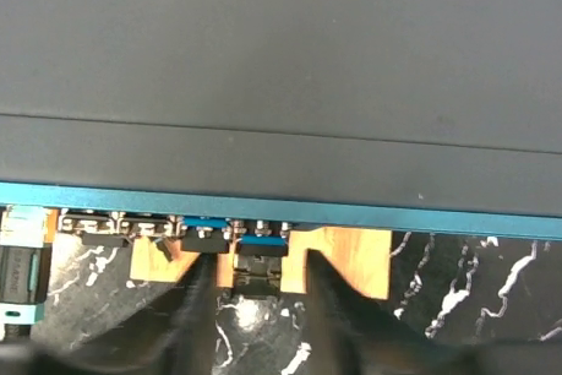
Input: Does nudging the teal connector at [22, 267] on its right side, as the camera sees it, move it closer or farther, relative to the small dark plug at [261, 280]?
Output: farther
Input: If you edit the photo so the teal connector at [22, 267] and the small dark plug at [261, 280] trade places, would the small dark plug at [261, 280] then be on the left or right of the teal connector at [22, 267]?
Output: left
